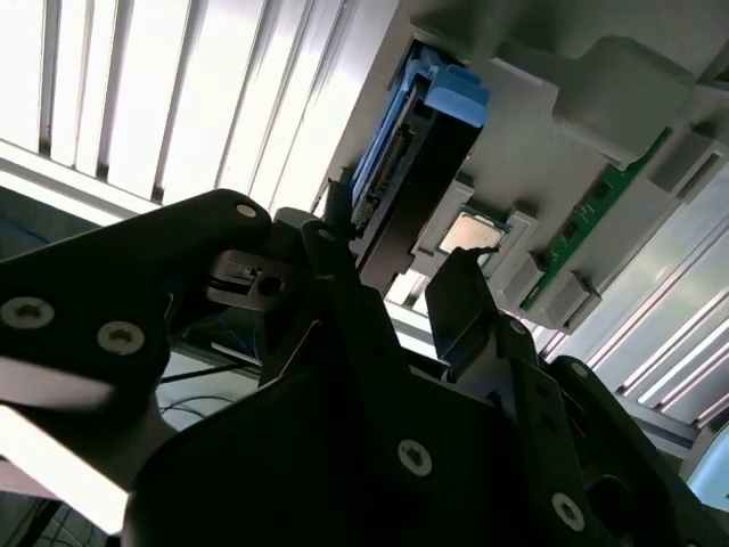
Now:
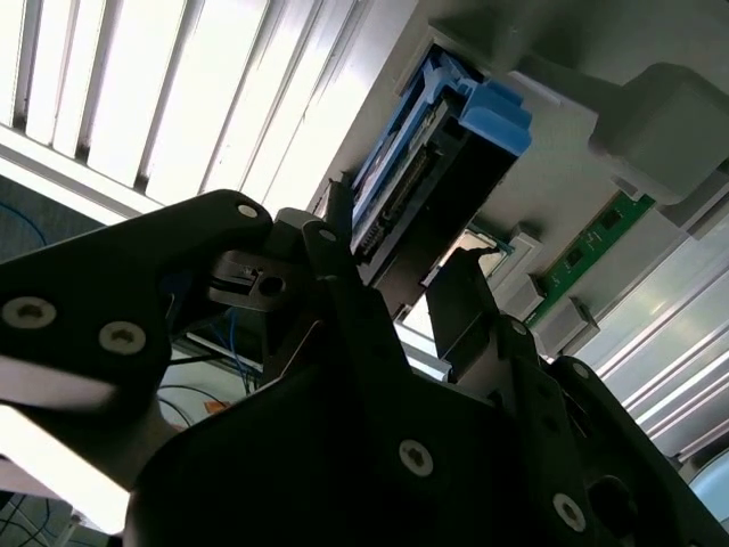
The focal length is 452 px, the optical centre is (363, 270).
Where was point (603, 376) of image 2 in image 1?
[613, 348]
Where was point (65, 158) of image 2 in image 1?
[87, 178]
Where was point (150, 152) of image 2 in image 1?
[164, 164]
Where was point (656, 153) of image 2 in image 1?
[610, 116]
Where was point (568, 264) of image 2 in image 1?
[565, 238]
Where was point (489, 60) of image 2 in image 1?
[469, 50]
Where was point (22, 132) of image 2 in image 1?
[47, 157]
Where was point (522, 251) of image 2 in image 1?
[519, 229]
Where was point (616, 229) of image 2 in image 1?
[607, 199]
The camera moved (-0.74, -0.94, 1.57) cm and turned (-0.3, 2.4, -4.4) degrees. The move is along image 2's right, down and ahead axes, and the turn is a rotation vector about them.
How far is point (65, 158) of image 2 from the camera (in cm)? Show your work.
In image 1: (87, 178)
Lens distortion: small
Without the rotation = (87, 178) rotated by (0.3, -2.4, 4.4) degrees = (68, 151)
Shift in y = 151 - 158 = -7 px, too small to triangulate
Depth by eye ≈ 29.0 cm
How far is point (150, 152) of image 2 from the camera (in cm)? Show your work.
In image 1: (164, 164)
Lens distortion: small
Without the rotation = (164, 164) rotated by (0.3, -2.4, 4.4) degrees = (150, 143)
Shift in y = 143 - 152 = -9 px, too small to triangulate
Depth by eye ≈ 28.5 cm
